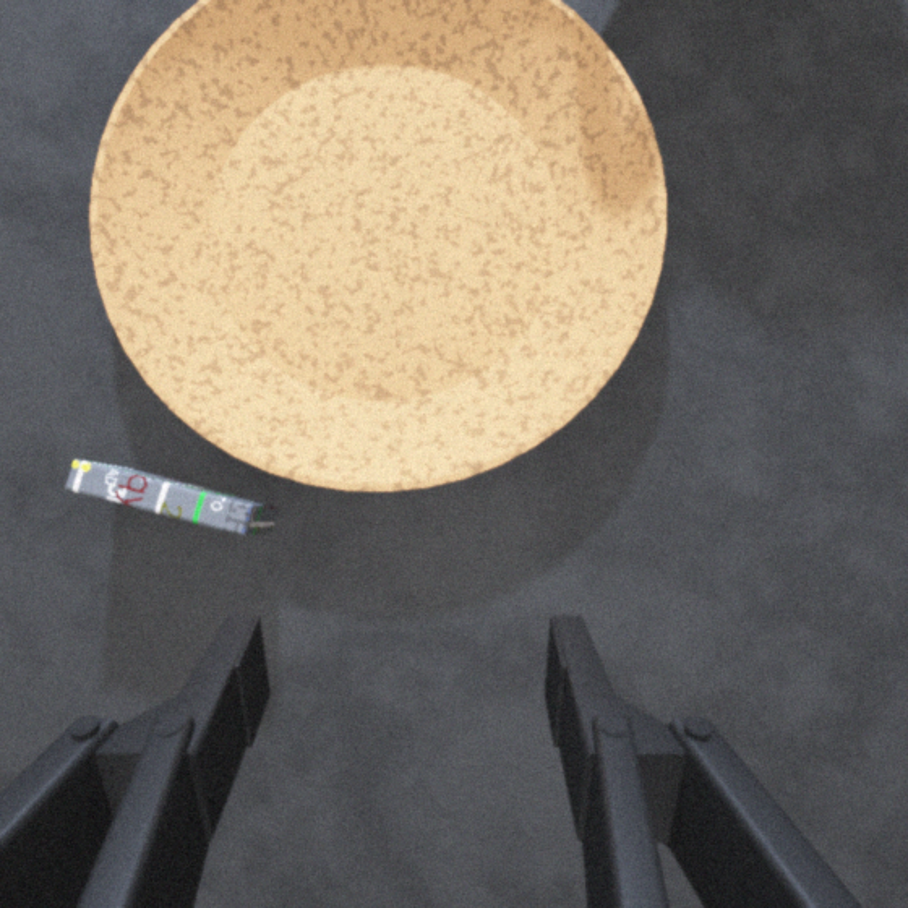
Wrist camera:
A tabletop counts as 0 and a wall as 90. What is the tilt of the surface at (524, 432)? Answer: approx. 38°
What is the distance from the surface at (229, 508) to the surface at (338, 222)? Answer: approx. 10.1 cm
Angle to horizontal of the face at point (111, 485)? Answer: approx. 0°
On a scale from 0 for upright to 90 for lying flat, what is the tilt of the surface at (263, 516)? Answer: approx. 0°
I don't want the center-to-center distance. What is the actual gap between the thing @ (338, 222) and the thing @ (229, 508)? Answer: approx. 1.0 cm
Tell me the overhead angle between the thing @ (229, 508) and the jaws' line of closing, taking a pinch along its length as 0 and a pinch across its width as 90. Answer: approx. 14°
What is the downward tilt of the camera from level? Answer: approx. 84°
